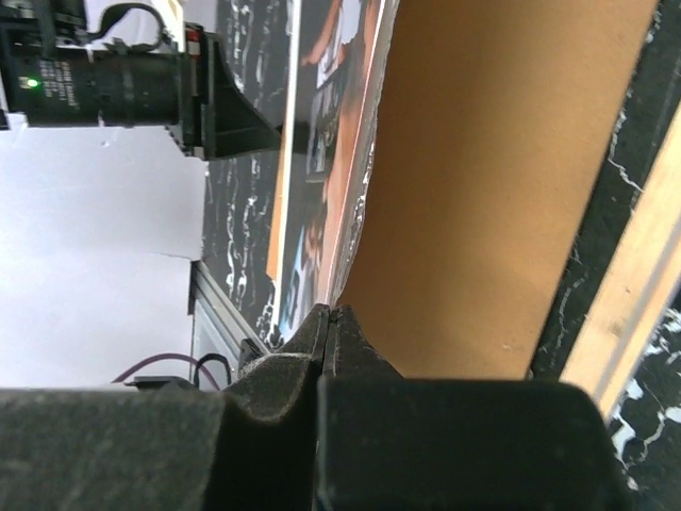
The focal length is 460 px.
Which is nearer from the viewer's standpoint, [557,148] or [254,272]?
[557,148]

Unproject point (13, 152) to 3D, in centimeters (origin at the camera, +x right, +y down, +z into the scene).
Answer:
(-37.7, -11.8, 53.8)

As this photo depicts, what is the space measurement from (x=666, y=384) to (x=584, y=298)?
48 mm

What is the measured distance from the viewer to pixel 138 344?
2.356 ft

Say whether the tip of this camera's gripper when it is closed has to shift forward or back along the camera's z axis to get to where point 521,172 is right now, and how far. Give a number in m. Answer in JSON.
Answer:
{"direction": "forward", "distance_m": 0.083}

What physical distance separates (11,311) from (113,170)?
0.225 m

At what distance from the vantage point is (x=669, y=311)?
183mm

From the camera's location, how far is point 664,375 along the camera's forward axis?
0.608ft

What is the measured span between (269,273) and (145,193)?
26.0 centimetres

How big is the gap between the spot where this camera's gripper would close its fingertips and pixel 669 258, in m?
0.136

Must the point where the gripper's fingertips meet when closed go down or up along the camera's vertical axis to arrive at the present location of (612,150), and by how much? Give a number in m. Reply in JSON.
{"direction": "up", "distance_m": 0.065}

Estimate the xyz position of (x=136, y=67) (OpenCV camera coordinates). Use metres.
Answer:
(-0.154, -0.142, 0.352)

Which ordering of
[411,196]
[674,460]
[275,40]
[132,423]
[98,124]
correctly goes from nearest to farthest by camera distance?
[132,423] → [674,460] → [411,196] → [98,124] → [275,40]

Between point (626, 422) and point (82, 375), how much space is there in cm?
71.5

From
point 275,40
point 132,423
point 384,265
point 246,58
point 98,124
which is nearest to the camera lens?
point 132,423

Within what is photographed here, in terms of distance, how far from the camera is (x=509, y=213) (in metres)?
0.240

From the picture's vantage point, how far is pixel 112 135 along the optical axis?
0.585 m

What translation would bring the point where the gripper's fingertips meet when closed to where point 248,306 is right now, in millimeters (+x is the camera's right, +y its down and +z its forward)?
(-106, 41, 402)

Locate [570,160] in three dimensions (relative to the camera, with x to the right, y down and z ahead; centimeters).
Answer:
(10.8, -4.4, 21.2)

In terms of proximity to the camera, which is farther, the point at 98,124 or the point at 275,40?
the point at 275,40

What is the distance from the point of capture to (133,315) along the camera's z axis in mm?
696

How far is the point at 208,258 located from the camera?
2.193 feet

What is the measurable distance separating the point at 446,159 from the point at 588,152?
0.086m

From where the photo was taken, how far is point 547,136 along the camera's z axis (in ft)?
0.721

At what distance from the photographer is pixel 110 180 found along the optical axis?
1.981 ft

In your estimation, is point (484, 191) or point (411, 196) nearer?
point (484, 191)

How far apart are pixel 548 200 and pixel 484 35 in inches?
3.83
